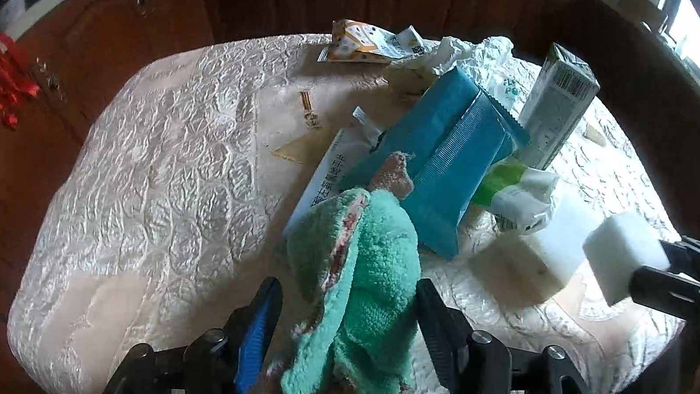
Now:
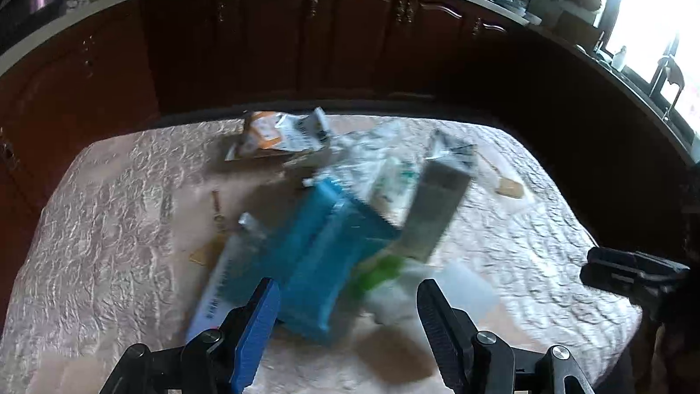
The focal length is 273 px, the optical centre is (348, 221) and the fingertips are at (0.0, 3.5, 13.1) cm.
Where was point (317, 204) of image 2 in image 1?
[459, 90]
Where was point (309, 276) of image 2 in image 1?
[448, 167]
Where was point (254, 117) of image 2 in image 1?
[347, 24]
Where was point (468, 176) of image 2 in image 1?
[593, 87]
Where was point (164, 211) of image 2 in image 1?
[242, 110]
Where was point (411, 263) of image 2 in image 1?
[534, 171]
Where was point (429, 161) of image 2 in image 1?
[560, 64]
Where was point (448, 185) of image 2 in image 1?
[576, 93]
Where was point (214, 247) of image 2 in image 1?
[308, 142]
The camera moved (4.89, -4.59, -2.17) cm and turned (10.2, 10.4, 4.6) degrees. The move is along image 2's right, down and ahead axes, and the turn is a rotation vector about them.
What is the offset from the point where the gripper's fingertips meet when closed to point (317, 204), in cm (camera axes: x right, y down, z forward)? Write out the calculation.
Match in image 1: (459, 90)
Lens distortion: too large to triangulate
Estimated depth ≈ 18.5 cm
Right of the camera = (x - centre x) × depth / focal length = (317 - 348) × 18.5 / 273 = -2.1 cm
Down from the camera = (y - centre y) × depth / focal length = (204 - 221) × 18.5 / 273 = -1.2 cm
From the fingertips = (right, down, depth) - fingertips = (-2.1, -1.2, 18.5) - (0.0, 3.5, 13.1) = (-2.1, -4.7, 5.4) cm
Would the fingertips close on that exact spot? no
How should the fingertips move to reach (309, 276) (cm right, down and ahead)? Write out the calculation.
Match in image 1: (448, 167)
Lens distortion: small
Corrected for the turn = (448, 167) rotated by (-10.2, -10.4, -4.6) degrees = (391, 212)
Disparity in x = 391 - 309 = 82 px
Pixels from centre = 391 - 348 = 43 px
Depth = (focal length × move right - pixels from centre × move ahead) / disparity = (273 × 4.89 - 43 × (-2.17)) / 82 = (1334.97 - (-93.31)) / 82 = 1428.28 / 82 = 17.4 cm
Right of the camera = (x - centre x) × depth / focal length = (309 - 348) × 17.4 / 273 = -2.5 cm
Down from the camera = (y - centre y) × depth / focal length = (276 - 221) × 17.4 / 273 = 3.5 cm
From the fingertips = (right, down, depth) - fingertips = (-2.5, 3.5, 17.4) - (0.0, 3.5, 13.1) = (-2.5, 0.0, 4.3) cm
Would the fingertips close on that exact spot? no
